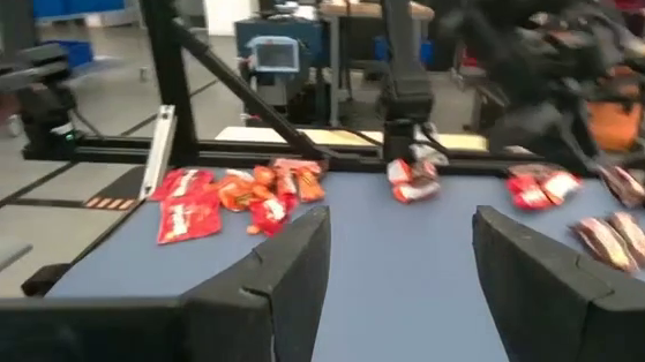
Distance from the jaw tips to the brown packet at column 600, row 239 along the approach axis?
Answer: 279 millimetres
Left or right: where is the brown packet at column 600, row 239 relative to the jaws?
Answer: Right
